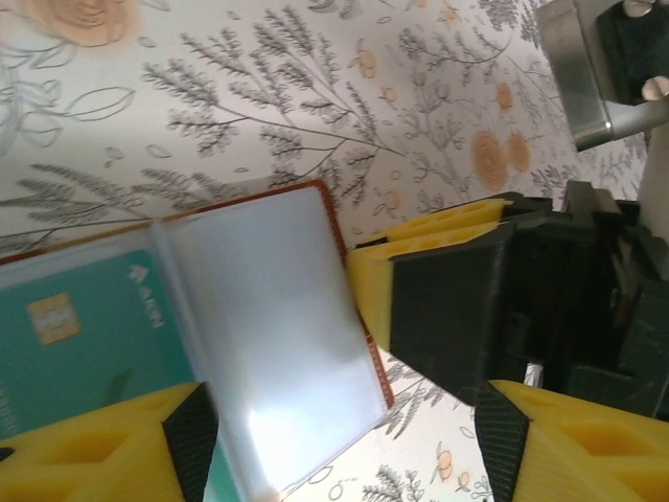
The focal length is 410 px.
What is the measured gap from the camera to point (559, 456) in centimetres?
6.1

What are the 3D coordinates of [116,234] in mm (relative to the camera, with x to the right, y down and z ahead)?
(-63, -5, 114)

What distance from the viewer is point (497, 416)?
0.08 m

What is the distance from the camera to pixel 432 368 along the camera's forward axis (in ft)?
0.45

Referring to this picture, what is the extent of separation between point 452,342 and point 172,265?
0.09m

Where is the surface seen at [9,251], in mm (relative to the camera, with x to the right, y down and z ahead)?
(-87, 0, 107)

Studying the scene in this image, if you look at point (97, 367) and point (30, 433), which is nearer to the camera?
point (30, 433)

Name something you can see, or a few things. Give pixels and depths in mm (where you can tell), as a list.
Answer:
- clear sleeve page (277, 335)
- teal credit card (74, 346): 102 mm

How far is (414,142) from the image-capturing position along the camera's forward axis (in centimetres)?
21.3

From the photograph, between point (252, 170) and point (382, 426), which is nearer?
point (252, 170)

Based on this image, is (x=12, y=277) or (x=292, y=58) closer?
(x=12, y=277)

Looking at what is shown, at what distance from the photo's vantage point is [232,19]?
0.506 ft

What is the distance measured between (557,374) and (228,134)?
133 millimetres

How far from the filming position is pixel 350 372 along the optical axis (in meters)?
0.15

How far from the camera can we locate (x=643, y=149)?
1.526 feet

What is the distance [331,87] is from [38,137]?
114 mm

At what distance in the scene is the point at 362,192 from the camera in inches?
7.35

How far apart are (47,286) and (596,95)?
144mm
